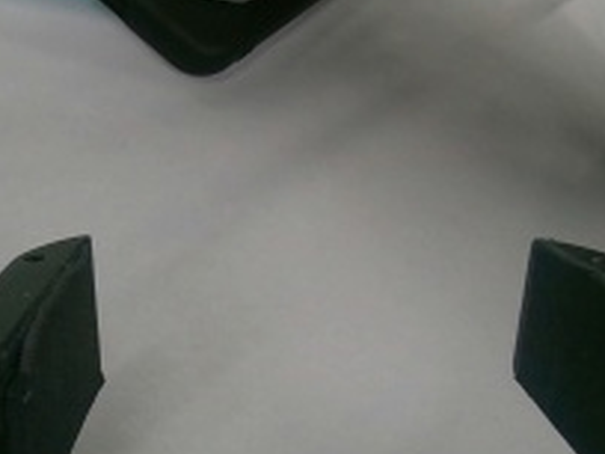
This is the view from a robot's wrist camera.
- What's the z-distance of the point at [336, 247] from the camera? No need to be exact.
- The distance from the camera to the point at [336, 247] is 7 inches.
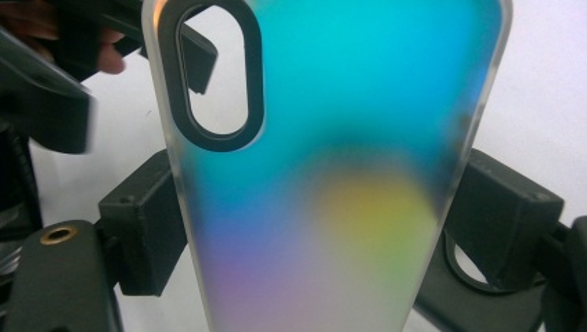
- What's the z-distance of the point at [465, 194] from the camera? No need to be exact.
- The distance from the camera to the point at [465, 194] is 3 inches.
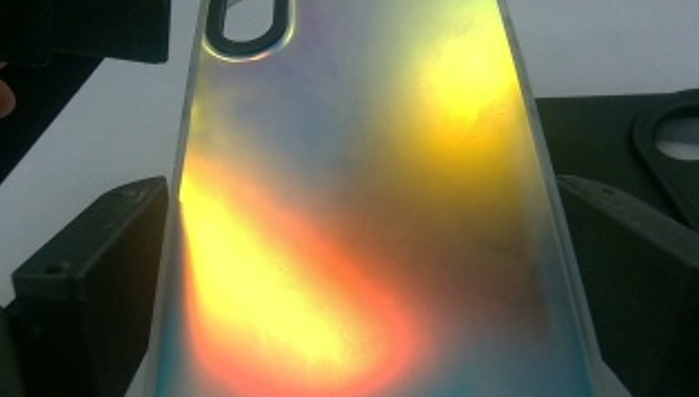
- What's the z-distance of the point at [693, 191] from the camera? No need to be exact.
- The distance from the camera to the point at [693, 191] is 5 inches.
